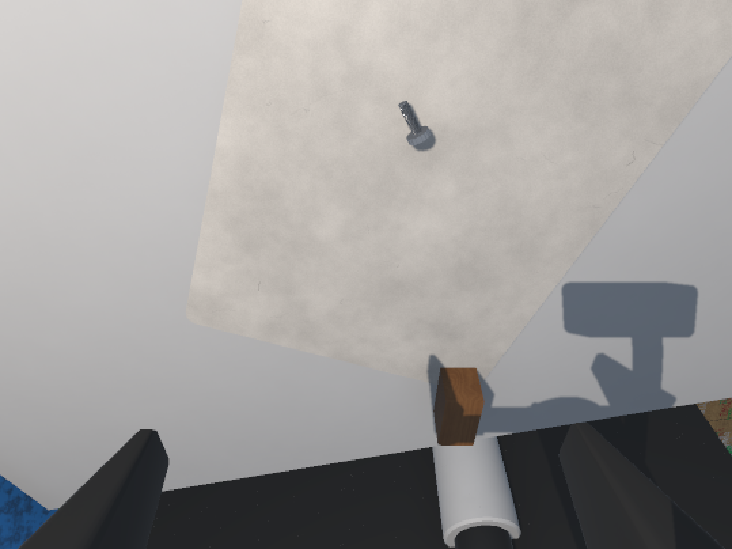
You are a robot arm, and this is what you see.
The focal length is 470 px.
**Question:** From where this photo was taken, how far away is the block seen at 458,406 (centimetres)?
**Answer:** ~38.1 centimetres

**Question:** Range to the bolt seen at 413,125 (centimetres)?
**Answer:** ~26.9 centimetres

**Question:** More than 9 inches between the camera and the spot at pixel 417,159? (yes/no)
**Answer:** yes

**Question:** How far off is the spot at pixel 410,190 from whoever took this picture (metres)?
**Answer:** ~0.305 metres

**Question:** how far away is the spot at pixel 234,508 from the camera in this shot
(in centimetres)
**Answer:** ~68.8 centimetres

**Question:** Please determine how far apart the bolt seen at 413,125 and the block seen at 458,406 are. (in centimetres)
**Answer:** ~22.9 centimetres

